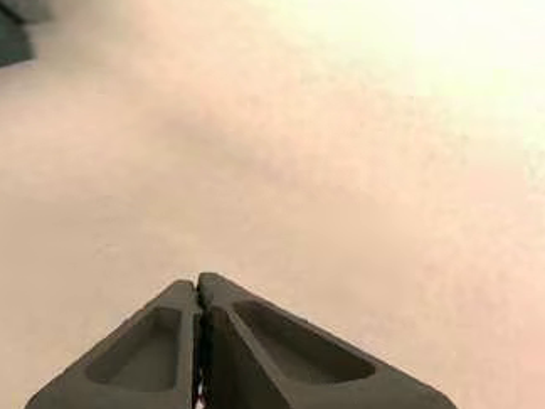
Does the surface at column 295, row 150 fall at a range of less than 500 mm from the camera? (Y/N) Y
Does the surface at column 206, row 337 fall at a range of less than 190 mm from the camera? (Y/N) Y
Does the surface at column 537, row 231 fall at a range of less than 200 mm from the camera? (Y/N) N
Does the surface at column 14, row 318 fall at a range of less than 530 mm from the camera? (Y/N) Y
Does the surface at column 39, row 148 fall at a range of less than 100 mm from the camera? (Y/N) N
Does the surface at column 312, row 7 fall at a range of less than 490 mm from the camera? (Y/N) Y
